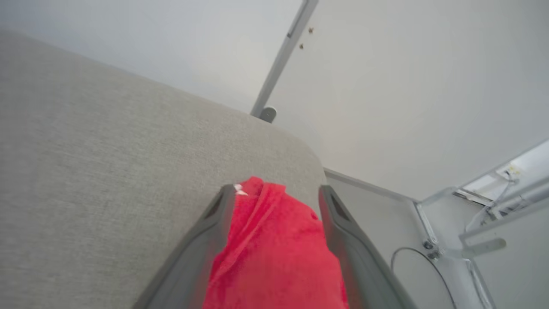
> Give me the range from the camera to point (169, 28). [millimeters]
About 413 mm.
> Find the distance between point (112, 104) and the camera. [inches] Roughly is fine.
10 in, roughly.
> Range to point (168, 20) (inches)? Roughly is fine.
16 in.
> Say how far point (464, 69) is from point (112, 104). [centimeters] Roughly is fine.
About 81 cm, straight-line.
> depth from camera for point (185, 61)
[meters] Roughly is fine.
I'd estimate 0.46 m.
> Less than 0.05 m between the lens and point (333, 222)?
no
